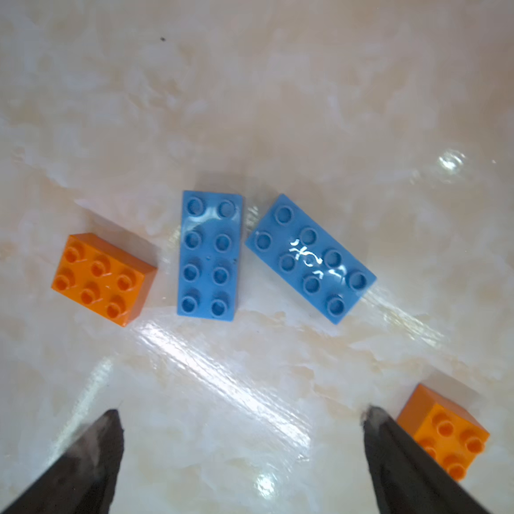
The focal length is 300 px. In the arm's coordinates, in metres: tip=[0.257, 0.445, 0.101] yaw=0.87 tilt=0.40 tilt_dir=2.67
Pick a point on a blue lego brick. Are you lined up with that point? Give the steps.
Blue lego brick: pixel (289, 241)
Where the gripper would land: (251, 340)
Error right in the picture: about 0.020 m
Error up in the picture: about 0.056 m
Picture right, in the arm's axes = (cos(yaw), sin(yaw)) = (cos(0.87), sin(0.87)) = (0.645, 0.764)
Picture up, in the arm's axes = (-sin(yaw), cos(yaw)) = (-0.764, 0.645)
Move = error right * picture right + error up * picture up = 0.020 * (0.645, 0.764) + 0.056 * (-0.764, 0.645) = (-0.030, 0.051) m
Goal = tip + move = (0.257, 0.445) + (-0.030, 0.051) = (0.227, 0.496) m
Length of the move = sqrt((-0.030)^2 + 0.051^2) = 0.059 m
Lined up (within 0.02 m)? 0.059 >= 0.02, so no
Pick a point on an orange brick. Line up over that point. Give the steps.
Orange brick: pixel (437, 422)
Where the gripper would land: (251, 340)
Error right in the picture: about 0.099 m
Error up in the picture: about -0.033 m
Picture right, in the arm's axes = (cos(yaw), sin(yaw)) = (cos(0.87), sin(0.87)) = (0.645, 0.764)
Picture up, in the arm's axes = (-sin(yaw), cos(yaw)) = (-0.764, 0.645)
Move = error right * picture right + error up * picture up = 0.099 * (0.645, 0.764) + (-0.033) * (-0.764, 0.645) = (0.089, 0.054) m
Goal = tip + move = (0.257, 0.445) + (0.089, 0.054) = (0.346, 0.499) m
Length of the move = sqrt(0.089^2 + 0.054^2) = 0.104 m
Already lined up (within 0.02 m)? 0.104 >= 0.02, so no
